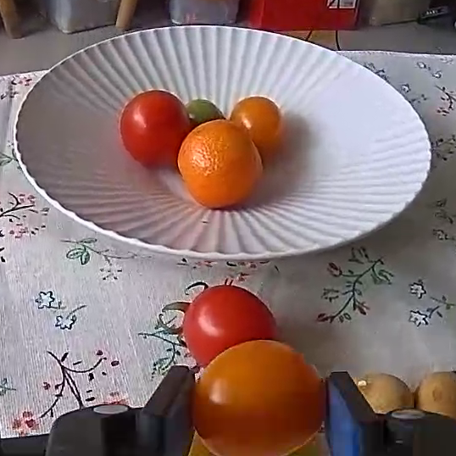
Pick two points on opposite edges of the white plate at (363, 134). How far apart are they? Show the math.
True size ≈ 20.2 cm
Edge pixels: (8, 134), (430, 152)
Size in the image = √((430 − 8)² + (152 − 134)²) = 422 px
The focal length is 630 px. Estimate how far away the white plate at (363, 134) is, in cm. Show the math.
Depth = focal length × true size / size in the image = 630 × 20.2 / 422 = 30.2 cm
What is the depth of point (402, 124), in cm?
32.4
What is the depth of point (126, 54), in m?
0.357
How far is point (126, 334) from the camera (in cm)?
25.3
